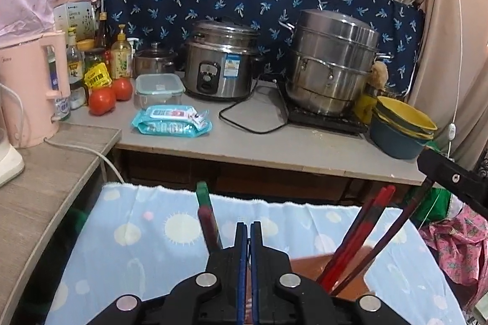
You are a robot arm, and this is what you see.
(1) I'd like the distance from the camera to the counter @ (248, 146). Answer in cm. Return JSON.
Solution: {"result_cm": 63.6}
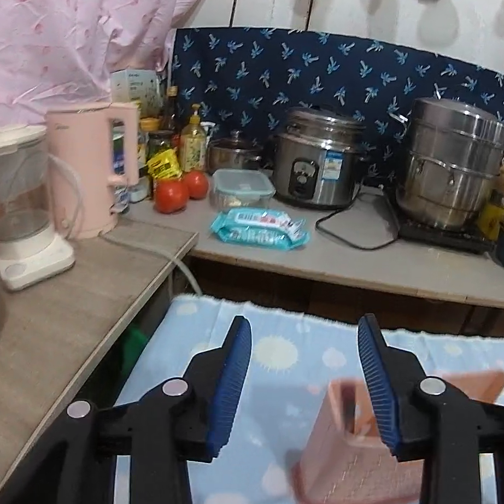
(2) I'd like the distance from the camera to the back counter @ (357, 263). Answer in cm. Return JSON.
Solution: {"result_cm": 68.7}
